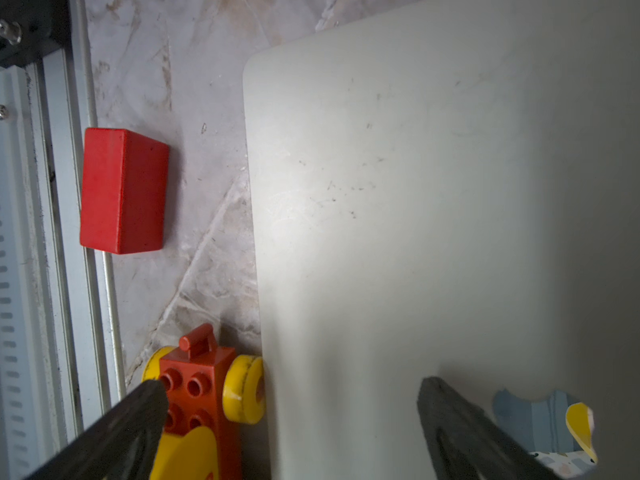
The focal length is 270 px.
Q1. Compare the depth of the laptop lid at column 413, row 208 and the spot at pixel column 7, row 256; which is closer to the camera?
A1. the laptop lid at column 413, row 208

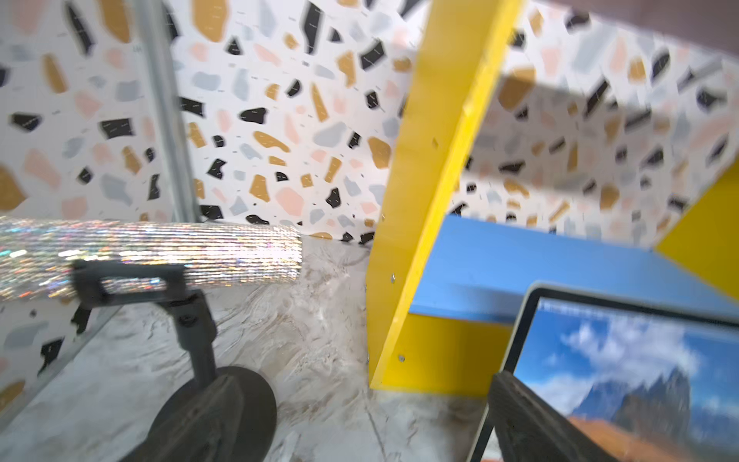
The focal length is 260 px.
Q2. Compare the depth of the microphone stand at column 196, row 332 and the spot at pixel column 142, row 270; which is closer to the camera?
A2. the spot at pixel column 142, row 270

